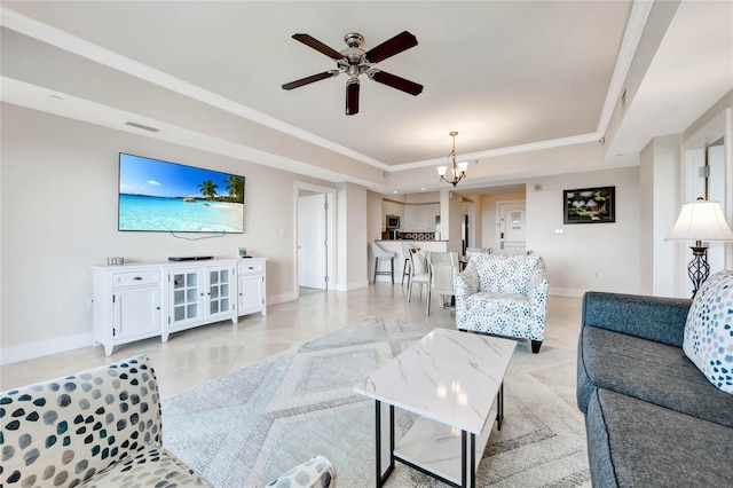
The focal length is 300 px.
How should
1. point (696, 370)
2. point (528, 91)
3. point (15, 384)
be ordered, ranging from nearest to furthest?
1. point (696, 370)
2. point (15, 384)
3. point (528, 91)

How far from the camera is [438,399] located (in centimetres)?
123

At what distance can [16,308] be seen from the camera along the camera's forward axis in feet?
8.52

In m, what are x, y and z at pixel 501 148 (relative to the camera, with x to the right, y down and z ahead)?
(2.31, -1.64, 5.13)

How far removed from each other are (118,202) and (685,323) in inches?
185

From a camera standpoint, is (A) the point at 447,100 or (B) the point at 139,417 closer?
(B) the point at 139,417

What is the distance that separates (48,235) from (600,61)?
205 inches

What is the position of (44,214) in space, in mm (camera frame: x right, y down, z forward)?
(-2933, -266, 2713)

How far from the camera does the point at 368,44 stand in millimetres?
2400

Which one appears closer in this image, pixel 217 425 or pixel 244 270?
pixel 217 425

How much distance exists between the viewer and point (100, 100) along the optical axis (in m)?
2.54

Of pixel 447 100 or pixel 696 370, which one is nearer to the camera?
pixel 696 370

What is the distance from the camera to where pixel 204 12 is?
81.4 inches

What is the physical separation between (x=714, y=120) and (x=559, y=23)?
160 centimetres

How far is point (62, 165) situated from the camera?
2.80 m

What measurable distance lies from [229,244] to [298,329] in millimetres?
1666

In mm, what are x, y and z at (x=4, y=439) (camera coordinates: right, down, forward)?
(-880, 474, 724)

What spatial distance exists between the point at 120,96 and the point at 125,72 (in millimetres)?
229

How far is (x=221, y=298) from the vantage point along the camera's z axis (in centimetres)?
368

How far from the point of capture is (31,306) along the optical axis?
2.67 metres

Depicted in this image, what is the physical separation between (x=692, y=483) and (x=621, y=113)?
3.41 meters

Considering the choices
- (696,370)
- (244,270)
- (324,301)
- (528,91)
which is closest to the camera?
(696,370)

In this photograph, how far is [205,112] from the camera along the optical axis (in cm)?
325
